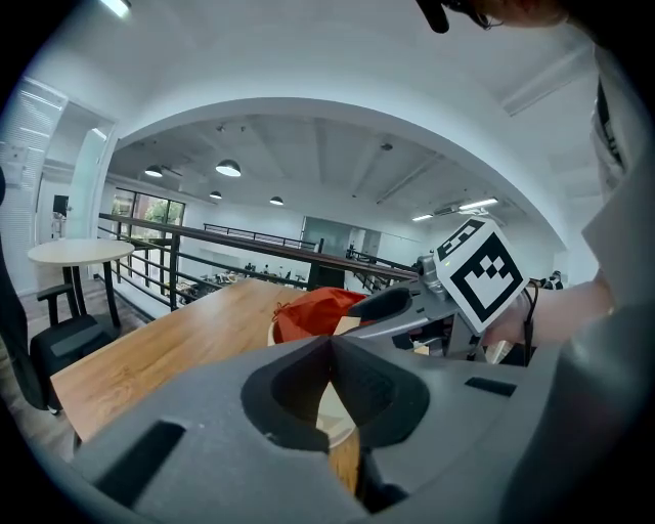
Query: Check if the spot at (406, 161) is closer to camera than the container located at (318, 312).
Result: no
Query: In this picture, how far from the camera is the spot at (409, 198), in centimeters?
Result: about 495 centimeters
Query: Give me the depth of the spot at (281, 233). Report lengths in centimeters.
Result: about 661 centimeters
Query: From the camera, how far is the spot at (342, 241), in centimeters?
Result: about 672 centimeters
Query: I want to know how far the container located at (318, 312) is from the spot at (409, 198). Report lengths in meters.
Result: about 6.07 meters
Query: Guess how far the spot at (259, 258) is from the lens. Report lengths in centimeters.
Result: about 694 centimeters
